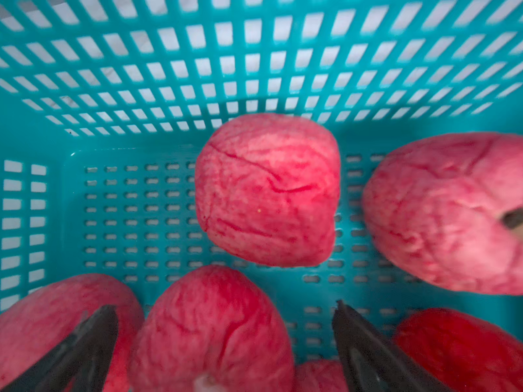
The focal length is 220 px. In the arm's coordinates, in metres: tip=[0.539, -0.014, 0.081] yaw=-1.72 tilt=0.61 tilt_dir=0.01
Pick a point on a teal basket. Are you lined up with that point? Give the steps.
Teal basket: at (78, 98)
Spot straight below the gripper: (229, 317)
Offset right in the picture ~ -0.077 m
Offset up in the picture ~ 0.098 m
Picture right, in the arm's axes = (cos(yaw), sin(yaw)) = (cos(-1.72), sin(-1.72)) = (-0.149, -0.989)
Picture up, in the arm's axes = (-sin(yaw), cos(yaw)) = (0.989, -0.149)
Move = offset right * picture right + offset up * picture up = -0.077 * (-0.149, -0.989) + 0.098 * (0.989, -0.149) = (0.108, 0.062) m
New position = tip + move = (0.539, -0.014) + (0.108, 0.062) = (0.647, 0.048) m
Distance to move = sqrt(0.108**2 + 0.062**2) = 0.125 m
Lined up (within 0.02 m)? 0.125 >= 0.02, so no
